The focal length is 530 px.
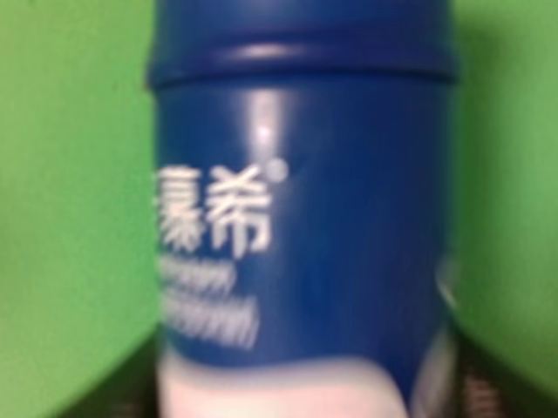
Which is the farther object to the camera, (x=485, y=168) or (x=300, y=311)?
(x=485, y=168)

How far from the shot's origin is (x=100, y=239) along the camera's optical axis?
154mm

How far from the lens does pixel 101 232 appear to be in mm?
153

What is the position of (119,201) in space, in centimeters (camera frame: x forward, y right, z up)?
(15.1, -4.6, 0.2)

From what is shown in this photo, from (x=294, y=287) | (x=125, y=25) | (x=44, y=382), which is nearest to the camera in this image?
(x=294, y=287)

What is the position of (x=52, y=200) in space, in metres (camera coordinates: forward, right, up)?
(0.151, -0.064, 0.003)

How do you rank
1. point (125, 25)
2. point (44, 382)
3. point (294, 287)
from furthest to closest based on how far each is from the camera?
point (44, 382) > point (125, 25) > point (294, 287)

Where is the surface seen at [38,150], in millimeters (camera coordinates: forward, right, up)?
(148, -67, 17)

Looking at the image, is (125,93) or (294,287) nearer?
(294,287)

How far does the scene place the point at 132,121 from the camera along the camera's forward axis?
146 mm

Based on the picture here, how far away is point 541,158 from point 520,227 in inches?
0.79

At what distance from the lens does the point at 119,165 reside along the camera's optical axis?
149 millimetres

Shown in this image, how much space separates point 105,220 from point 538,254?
124 mm

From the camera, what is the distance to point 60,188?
15.0 cm

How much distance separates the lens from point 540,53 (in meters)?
0.142

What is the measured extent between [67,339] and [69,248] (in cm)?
2.8

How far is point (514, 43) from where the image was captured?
0.464ft

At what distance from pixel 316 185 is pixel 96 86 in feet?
0.297

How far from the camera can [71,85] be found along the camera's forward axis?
0.144 meters

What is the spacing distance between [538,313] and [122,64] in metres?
0.138

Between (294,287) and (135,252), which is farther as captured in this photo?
(135,252)

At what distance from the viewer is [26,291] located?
0.515ft
